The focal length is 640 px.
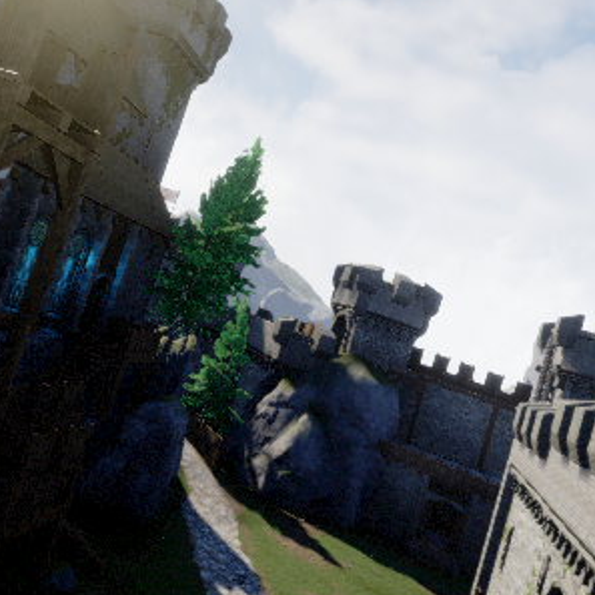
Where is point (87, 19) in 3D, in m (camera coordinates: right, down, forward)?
(-10.12, -13.47, 28.30)

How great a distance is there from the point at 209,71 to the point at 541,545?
99.3ft

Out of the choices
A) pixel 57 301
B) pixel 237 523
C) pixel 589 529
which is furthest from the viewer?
pixel 237 523

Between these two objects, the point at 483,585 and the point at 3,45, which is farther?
the point at 483,585

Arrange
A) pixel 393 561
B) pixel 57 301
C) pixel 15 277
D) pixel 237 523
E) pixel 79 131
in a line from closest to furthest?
pixel 79 131, pixel 15 277, pixel 57 301, pixel 237 523, pixel 393 561

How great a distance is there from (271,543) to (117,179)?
21.5 m

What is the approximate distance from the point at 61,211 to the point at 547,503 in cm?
2195

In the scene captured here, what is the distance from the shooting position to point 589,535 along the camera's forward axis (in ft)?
70.2

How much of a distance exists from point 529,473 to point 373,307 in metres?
20.9

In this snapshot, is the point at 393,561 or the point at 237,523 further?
the point at 393,561

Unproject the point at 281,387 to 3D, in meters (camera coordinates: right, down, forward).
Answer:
(-1.62, 6.47, 49.92)

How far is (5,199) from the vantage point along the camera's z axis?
20.5 metres

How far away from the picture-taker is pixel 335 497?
45732mm

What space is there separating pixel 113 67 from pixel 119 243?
17.8 metres

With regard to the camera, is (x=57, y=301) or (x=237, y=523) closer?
(x=57, y=301)

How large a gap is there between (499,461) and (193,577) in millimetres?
30700

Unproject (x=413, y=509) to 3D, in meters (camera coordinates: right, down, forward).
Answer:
(7.10, 13.68, 46.93)

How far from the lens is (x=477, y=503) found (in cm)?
4638

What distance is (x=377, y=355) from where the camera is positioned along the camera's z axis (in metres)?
52.6

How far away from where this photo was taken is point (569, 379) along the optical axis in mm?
44956

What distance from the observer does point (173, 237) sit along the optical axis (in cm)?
3558

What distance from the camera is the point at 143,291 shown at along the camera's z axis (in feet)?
107

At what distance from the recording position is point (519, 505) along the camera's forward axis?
117 feet
